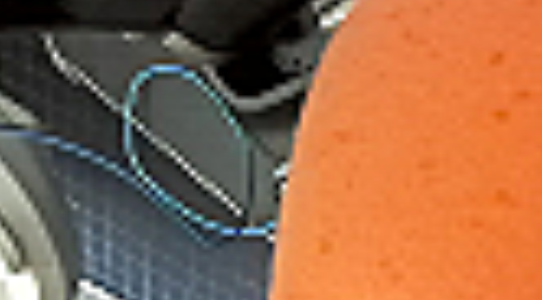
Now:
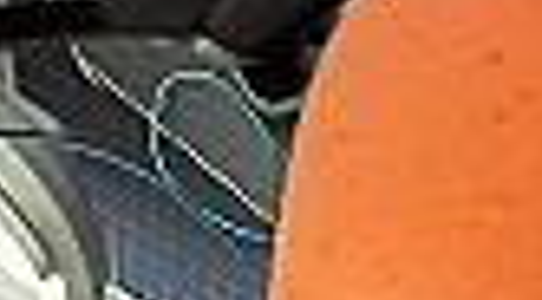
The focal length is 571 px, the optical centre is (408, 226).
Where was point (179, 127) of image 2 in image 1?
[152, 120]
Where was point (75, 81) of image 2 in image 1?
[48, 74]
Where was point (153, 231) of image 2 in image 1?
[126, 225]
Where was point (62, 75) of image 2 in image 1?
[35, 68]
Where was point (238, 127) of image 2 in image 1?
[212, 121]
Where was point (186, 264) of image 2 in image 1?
[165, 261]
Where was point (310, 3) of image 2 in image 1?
out of view
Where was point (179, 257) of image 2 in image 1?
[159, 255]
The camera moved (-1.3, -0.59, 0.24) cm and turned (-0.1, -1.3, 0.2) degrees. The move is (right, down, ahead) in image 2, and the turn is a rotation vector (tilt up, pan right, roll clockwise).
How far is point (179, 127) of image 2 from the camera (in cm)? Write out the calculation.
Match in image 1: (152, 120)
Lens distortion: small
Corrected for the turn = (152, 120) rotated by (0.1, 1.3, -0.2) degrees = (167, 121)
Shift in x = 167 - 179 = -12 px
Pixels from centre = 167 - 408 = -241 px
Depth = (focal length * move right - pixels from centre * move ahead) / shift = (571 * (-1.3) - (-241) * 0.24) / (-12) = (-742.3 - (-57.84)) / (-12) = -684.46 / (-12) = 57.0 cm
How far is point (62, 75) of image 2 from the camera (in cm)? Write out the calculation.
Match in image 1: (35, 68)
Lens distortion: small
Corrected for the turn = (35, 68) rotated by (0.1, 1.3, -0.2) degrees = (53, 70)
Shift in x = 53 - 62 = -9 px, too small to triangulate
Depth by eye ~ 104.0 cm
